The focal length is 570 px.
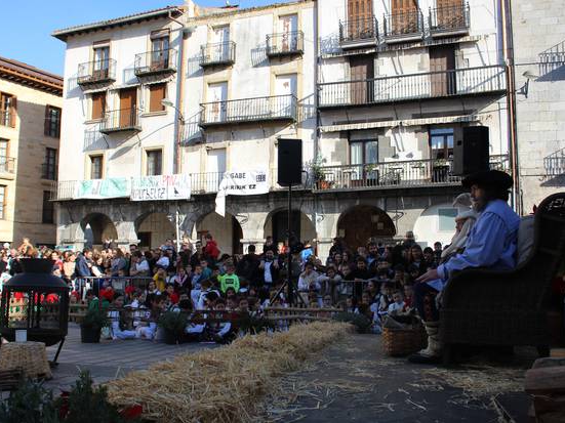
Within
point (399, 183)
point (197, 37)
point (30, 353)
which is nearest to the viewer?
point (30, 353)

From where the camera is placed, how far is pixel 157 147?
26.4m

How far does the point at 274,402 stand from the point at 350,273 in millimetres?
8561

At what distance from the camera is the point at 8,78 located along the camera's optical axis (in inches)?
1263

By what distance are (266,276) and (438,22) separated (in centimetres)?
1362

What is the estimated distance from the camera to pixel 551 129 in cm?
2011

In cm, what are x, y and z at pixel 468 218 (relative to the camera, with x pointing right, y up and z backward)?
(157, -6, -488)

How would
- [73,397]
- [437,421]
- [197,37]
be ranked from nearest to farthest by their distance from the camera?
[73,397] < [437,421] < [197,37]

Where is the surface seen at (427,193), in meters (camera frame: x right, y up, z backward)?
(5.27, 0.67, -21.04)

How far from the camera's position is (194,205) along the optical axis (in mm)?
24841

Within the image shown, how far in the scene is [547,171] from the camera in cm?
1998

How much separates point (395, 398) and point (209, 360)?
1.17m

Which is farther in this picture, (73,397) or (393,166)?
(393,166)

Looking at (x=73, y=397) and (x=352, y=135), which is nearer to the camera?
(x=73, y=397)

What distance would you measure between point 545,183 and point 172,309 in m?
15.2

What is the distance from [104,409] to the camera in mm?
2160

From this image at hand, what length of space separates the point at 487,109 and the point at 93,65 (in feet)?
61.4

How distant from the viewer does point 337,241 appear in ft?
55.2

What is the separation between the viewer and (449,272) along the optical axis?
168 inches

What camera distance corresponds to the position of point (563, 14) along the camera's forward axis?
20.2 m

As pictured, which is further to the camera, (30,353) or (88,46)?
(88,46)

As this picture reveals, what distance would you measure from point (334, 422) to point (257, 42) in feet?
77.9

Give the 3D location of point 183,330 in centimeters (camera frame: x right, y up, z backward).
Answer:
(-157, -188, -904)
